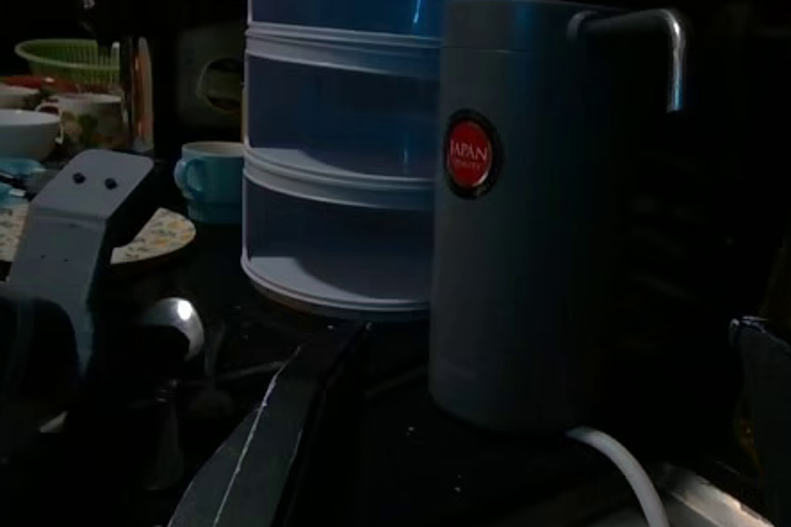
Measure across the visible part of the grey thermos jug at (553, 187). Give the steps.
Actual span ≈ 23.3 cm
Endpoints: (534, 434), (568, 4)
Span in pixels = √((568 − 534)² + (434 − 4)²) = 431 px
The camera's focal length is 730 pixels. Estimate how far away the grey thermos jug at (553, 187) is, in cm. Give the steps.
Depth = focal length × actual span ÷ span in pixels = 730 × 23.3 ÷ 431 = 39.5 cm
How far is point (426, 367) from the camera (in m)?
0.480
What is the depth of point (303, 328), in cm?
52.2
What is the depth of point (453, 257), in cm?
40.8
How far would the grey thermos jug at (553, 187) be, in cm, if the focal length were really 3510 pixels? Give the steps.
Depth = focal length × actual span ÷ span in pixels = 3510 × 23.3 ÷ 431 = 189.8 cm
